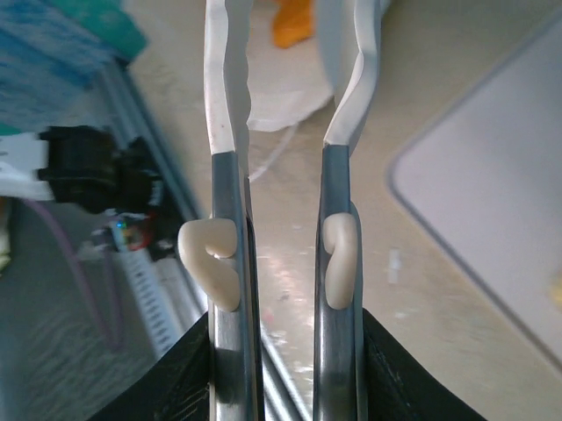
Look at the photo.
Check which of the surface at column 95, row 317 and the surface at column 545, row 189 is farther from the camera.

The surface at column 95, row 317

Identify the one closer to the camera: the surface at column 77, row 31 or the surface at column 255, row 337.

The surface at column 255, row 337

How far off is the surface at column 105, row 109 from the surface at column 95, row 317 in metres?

0.353 m

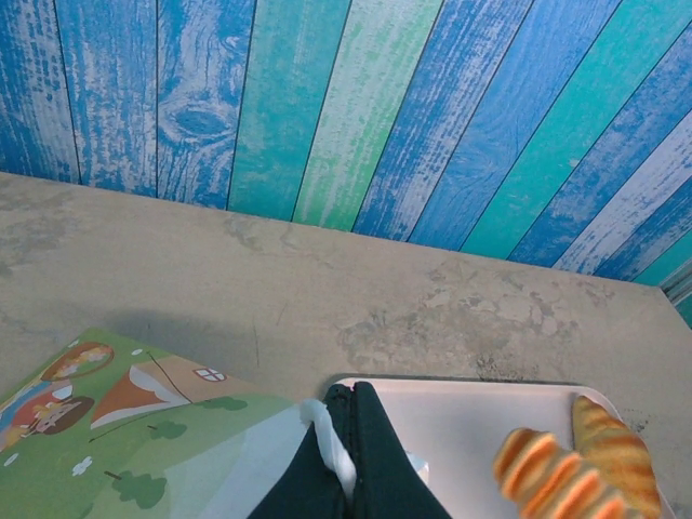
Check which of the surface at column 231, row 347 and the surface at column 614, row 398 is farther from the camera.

The surface at column 614, row 398

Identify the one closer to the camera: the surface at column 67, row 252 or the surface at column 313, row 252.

The surface at column 67, row 252

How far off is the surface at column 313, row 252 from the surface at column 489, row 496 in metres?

0.350 m

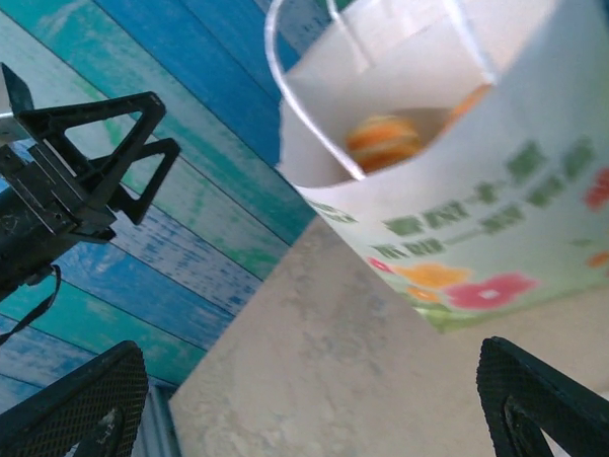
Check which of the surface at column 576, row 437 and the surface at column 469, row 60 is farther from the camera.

The surface at column 469, row 60

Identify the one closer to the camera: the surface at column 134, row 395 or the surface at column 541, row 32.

The surface at column 134, row 395

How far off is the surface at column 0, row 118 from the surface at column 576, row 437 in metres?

0.324 m

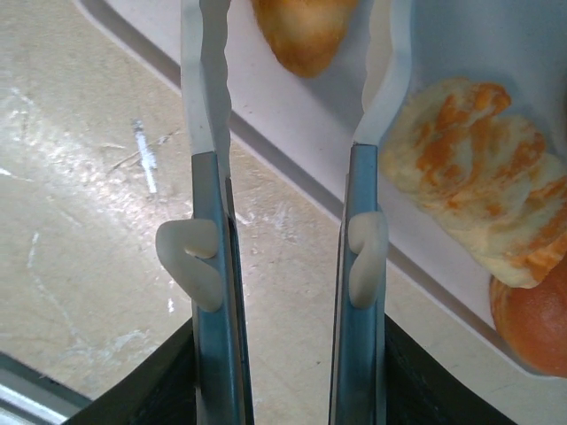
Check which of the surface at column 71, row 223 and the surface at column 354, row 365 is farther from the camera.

The surface at column 71, row 223

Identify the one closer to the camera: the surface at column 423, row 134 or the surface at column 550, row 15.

The surface at column 423, row 134

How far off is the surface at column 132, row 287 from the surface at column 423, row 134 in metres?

0.173 m

